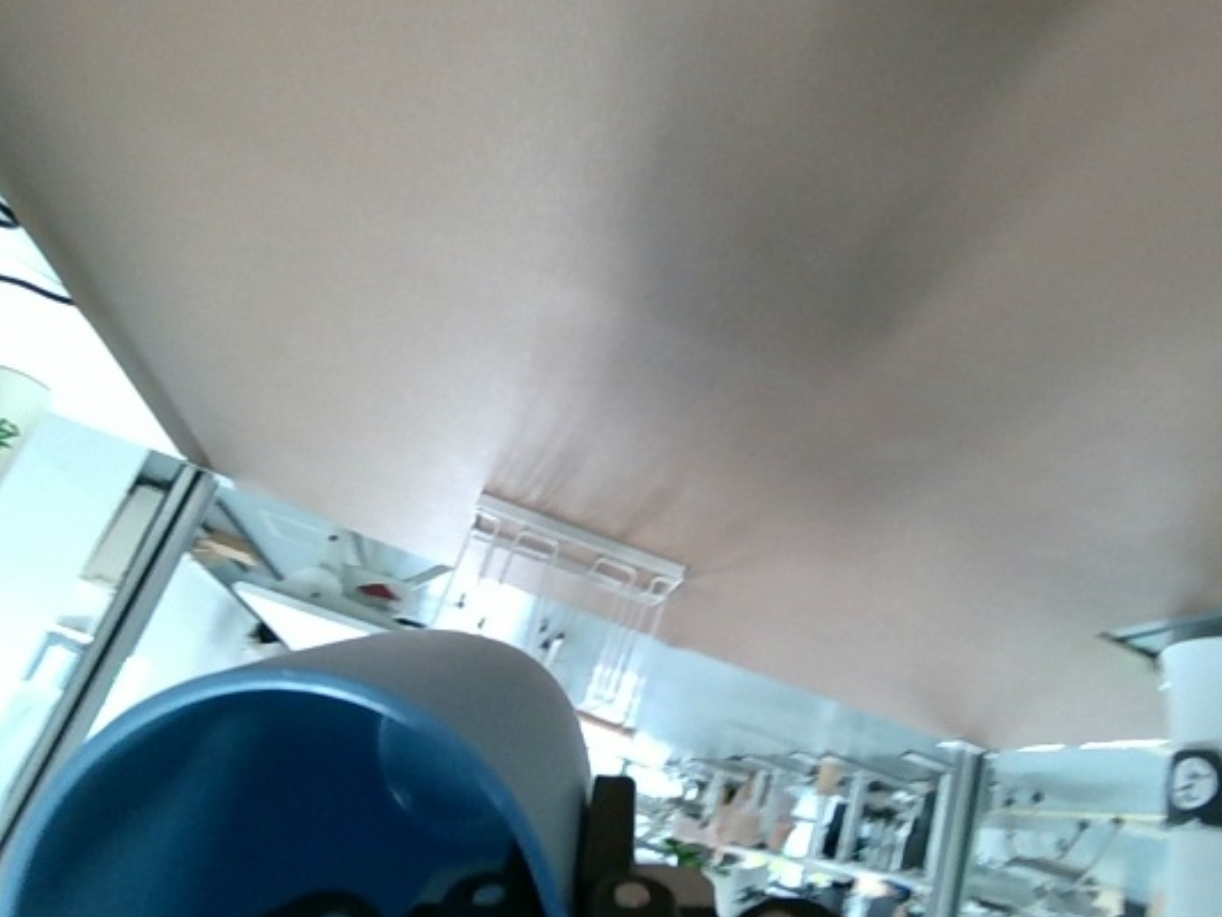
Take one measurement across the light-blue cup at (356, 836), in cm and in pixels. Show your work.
True size ~ 8.0 cm
Opposite edges: (22, 829), (576, 842)
Size in pixels = sqrt((576 - 22)**2 + (842 - 829)**2) = 554 px
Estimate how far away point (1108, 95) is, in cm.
30.8
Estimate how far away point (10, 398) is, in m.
1.021
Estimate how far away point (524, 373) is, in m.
0.638
